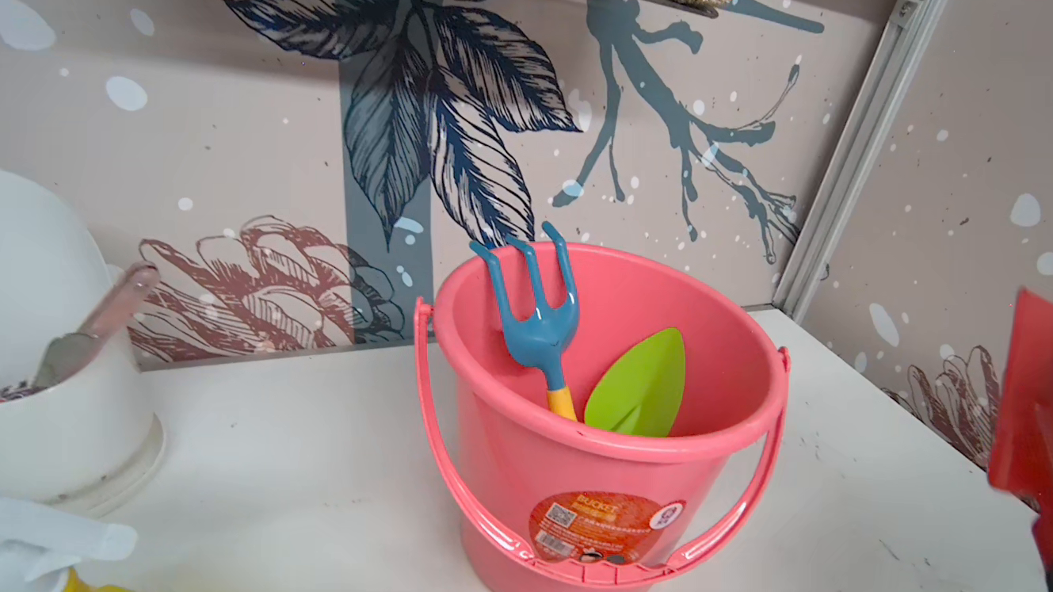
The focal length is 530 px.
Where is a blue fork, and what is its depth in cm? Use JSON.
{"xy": [539, 338], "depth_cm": 37.2}
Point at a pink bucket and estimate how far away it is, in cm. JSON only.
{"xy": [549, 473], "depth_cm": 26.3}
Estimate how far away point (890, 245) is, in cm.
74.7
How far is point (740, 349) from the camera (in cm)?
34.9
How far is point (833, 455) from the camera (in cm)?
57.1
